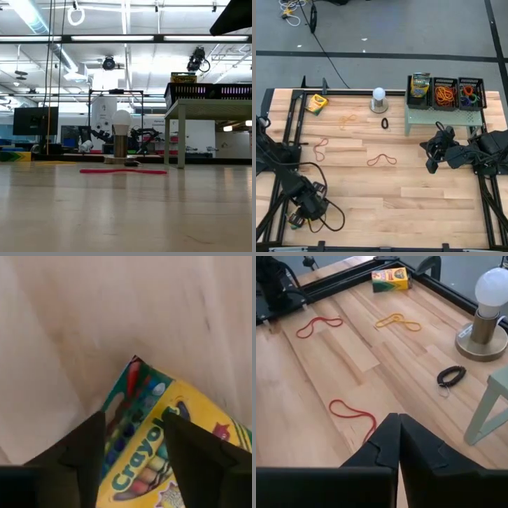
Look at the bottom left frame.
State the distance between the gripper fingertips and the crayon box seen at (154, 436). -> 17 millimeters
